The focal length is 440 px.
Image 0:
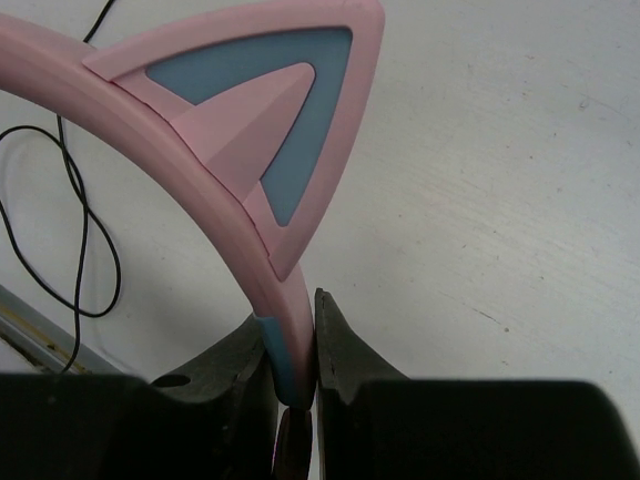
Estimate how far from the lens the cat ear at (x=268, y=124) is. about 7.7 cm
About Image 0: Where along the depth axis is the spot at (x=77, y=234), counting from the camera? about 31.3 cm
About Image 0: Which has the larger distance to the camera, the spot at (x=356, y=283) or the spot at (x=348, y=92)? the spot at (x=356, y=283)
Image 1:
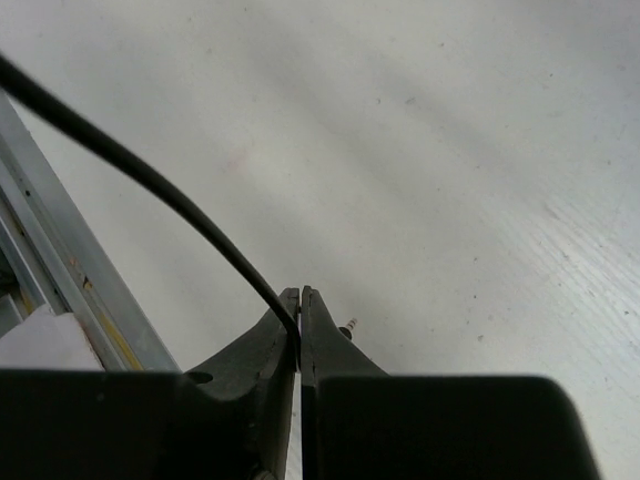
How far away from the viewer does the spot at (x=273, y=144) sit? about 27.2 cm
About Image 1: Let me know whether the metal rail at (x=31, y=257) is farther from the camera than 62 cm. nope
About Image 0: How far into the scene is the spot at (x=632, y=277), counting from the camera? about 23.1 cm
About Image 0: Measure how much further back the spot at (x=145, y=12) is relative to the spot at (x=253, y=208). about 22.8 cm
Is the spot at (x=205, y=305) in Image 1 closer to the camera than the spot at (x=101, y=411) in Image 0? nope
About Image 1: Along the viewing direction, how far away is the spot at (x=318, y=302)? about 13.2 cm
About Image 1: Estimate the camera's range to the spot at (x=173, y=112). about 29.1 cm
